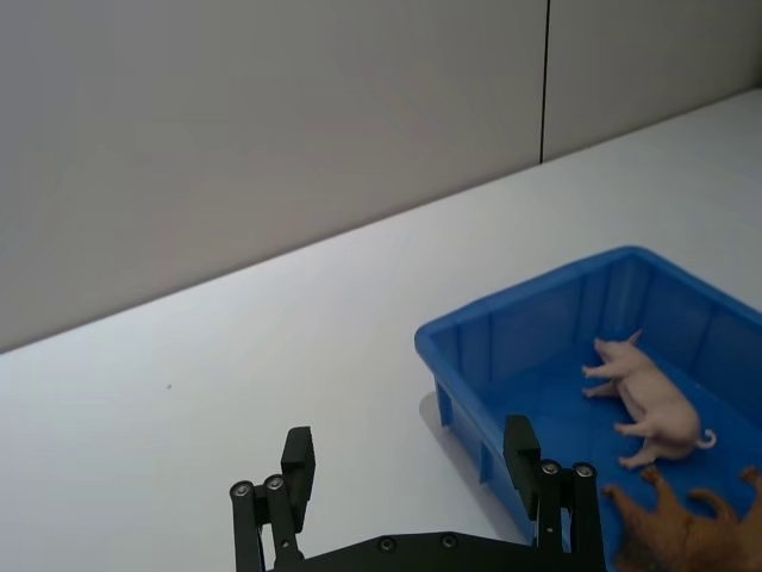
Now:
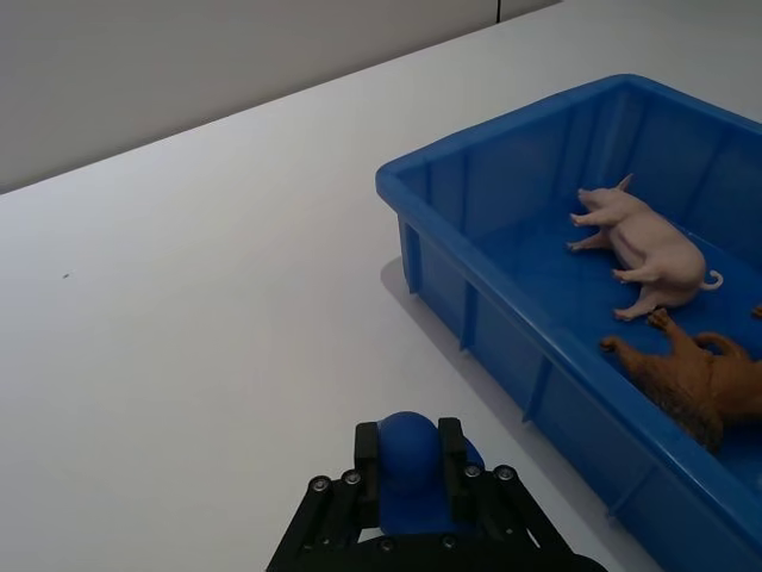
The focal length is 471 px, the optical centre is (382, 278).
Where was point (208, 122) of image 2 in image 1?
[288, 249]
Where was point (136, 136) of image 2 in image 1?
[230, 261]
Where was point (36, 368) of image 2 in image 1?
[143, 465]
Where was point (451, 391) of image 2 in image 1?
[470, 520]
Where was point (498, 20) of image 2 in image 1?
[541, 161]
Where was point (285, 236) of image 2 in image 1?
[343, 363]
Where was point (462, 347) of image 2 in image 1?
[482, 481]
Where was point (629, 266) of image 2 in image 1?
[632, 418]
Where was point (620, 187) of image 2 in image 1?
[630, 341]
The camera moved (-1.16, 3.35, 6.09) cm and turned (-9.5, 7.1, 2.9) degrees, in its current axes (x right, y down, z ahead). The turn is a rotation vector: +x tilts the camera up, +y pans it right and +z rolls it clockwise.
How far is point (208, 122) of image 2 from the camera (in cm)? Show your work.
In image 1: (288, 249)
Lens distortion: small
Without the rotation = (288, 249) rotated by (9.5, -7.1, -2.9) degrees = (219, 173)
Disparity in y = 173 − 122 = 51 px
Pixels from centre = 173 − 278 = -105 px
Depth = (focal length × move down − pixels from centre × move ahead) ÷ disparity = (471 × 3.35 − (-105) × 6.09) ÷ 51 = (1577.85 − (-639.45)) ÷ 51 = 2217.3 ÷ 51 = 43.5 cm
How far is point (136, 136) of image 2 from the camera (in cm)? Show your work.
In image 1: (230, 261)
Lens distortion: small
Without the rotation = (230, 261) rotated by (9.5, -7.1, -2.9) degrees = (156, 189)
Disparity in y = 189 − 136 = 53 px
Pixels from centre = 189 − 278 = -89 px
Depth = (focal length × move down − pixels from centre × move ahead) ÷ disparity = (471 × 3.35 − (-89) × 6.09) ÷ 53 = (1577.85 − (-542.01)) ÷ 53 = 2119.86 ÷ 53 = 40.0 cm
